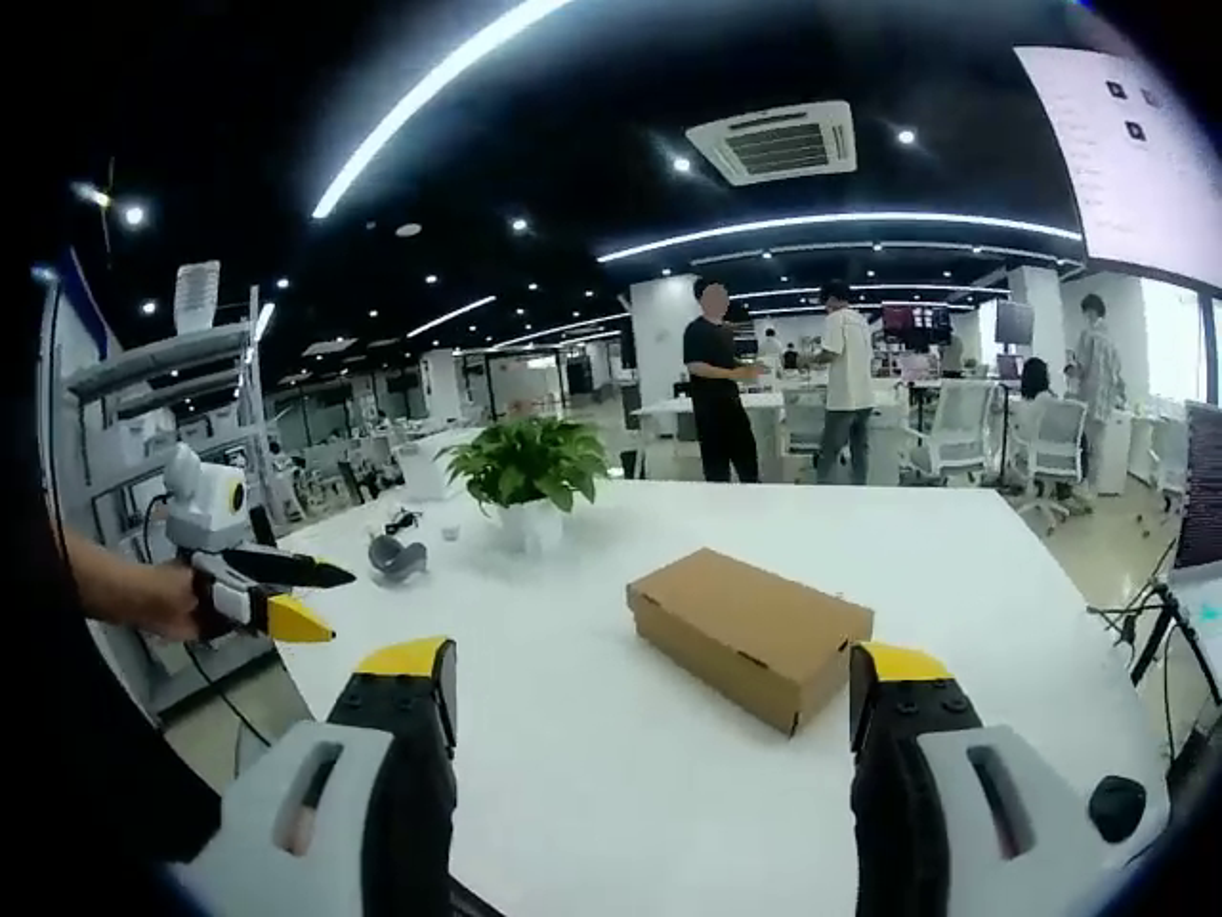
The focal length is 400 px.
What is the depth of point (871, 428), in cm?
275.8
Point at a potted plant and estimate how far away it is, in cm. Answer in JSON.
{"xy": [524, 467], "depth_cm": 82.9}
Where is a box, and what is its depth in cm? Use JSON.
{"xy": [757, 635], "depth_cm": 39.7}
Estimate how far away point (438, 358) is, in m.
5.712
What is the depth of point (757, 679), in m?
0.361
